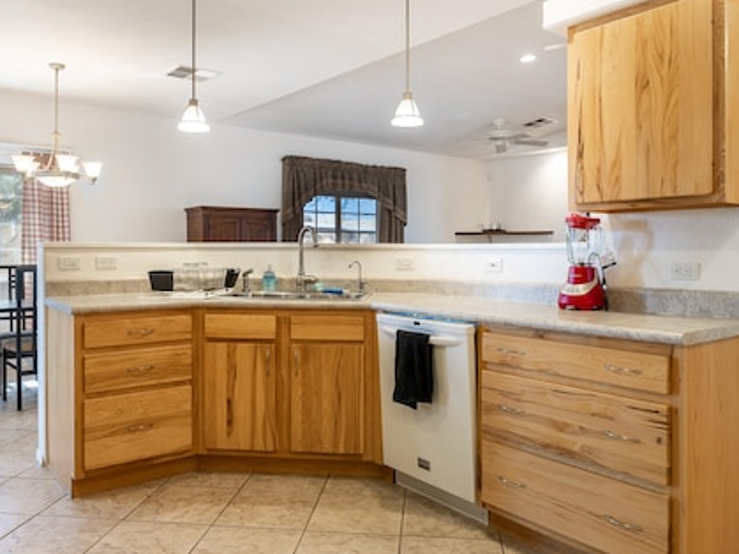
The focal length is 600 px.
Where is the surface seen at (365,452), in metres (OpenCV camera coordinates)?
(-0.02, 0.85, 2.97)

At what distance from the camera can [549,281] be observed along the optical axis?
2864mm

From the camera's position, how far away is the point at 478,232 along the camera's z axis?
944 centimetres

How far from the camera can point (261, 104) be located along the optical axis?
239 inches

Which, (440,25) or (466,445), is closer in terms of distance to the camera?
(466,445)

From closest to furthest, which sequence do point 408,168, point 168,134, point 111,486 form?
point 111,486 → point 168,134 → point 408,168

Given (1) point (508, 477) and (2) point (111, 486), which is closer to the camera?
(1) point (508, 477)

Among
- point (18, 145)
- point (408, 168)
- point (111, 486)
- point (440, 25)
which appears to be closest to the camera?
point (111, 486)

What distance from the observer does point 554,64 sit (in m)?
5.53

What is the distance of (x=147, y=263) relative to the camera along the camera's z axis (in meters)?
3.46

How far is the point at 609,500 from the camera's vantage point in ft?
6.63

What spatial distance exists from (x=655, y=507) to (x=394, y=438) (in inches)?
47.3

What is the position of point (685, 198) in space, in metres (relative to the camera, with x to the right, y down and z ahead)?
(1.11, -0.28, 2.15)

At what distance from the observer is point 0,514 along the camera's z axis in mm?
2593

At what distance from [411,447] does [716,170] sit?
165 cm

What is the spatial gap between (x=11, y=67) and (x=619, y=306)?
493 centimetres

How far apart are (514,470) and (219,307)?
1586mm

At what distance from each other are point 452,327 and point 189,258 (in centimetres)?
181

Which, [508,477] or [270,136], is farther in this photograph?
[270,136]

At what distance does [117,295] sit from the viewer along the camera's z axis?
10.6ft

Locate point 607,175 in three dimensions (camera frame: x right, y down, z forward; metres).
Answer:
(0.91, -0.39, 2.32)

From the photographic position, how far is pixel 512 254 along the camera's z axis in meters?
3.00

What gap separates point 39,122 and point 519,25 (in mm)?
4627
